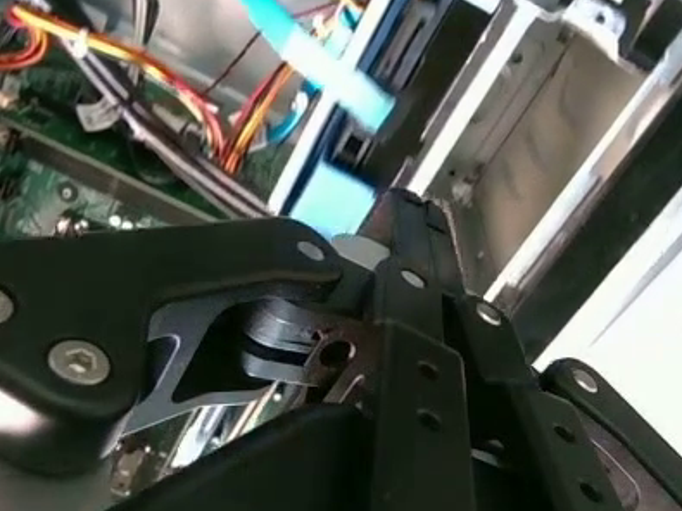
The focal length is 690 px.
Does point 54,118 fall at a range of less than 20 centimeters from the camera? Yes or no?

no

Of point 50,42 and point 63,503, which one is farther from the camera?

point 50,42

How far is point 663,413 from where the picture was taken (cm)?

~46 centimeters

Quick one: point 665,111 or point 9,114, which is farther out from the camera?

point 9,114

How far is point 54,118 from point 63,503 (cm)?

~32 centimeters

